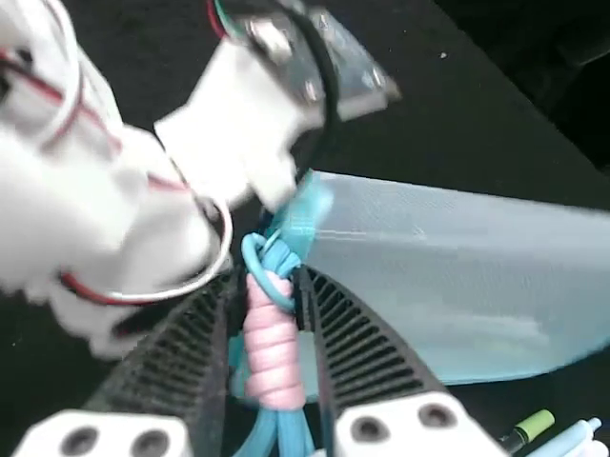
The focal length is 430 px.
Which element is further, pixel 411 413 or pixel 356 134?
pixel 356 134

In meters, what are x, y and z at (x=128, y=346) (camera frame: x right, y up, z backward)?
(-0.084, -0.061, -0.214)

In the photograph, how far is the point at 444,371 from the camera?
232mm

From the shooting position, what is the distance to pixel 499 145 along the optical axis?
14.40 inches

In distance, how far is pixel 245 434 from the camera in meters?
0.210

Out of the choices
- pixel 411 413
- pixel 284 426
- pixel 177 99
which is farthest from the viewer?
pixel 177 99

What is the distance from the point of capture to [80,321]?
0.211m

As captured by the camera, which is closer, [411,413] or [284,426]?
[411,413]

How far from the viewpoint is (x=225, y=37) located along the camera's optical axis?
0.326 meters

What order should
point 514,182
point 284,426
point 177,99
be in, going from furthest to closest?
point 514,182 → point 177,99 → point 284,426

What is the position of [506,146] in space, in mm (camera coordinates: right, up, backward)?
(175, 65, -368)

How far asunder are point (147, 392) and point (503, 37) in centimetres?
66.8

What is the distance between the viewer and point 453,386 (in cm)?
25.4

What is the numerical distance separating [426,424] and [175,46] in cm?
30.0

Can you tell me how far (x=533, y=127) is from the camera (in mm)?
392

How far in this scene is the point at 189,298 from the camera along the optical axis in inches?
4.51

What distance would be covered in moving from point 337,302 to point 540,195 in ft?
0.997

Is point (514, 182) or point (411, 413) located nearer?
point (411, 413)

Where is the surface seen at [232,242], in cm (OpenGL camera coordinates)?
(-3.9, -1.2, -25.3)

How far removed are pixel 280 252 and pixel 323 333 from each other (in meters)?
0.034

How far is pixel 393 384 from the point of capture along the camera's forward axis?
0.086 meters

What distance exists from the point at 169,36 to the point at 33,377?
233 mm

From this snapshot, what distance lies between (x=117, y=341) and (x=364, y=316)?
0.155 metres
